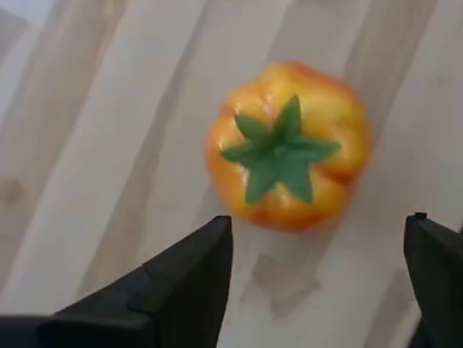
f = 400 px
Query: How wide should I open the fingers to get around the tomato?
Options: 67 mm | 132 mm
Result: 67 mm
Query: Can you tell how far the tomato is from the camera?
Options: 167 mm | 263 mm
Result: 167 mm
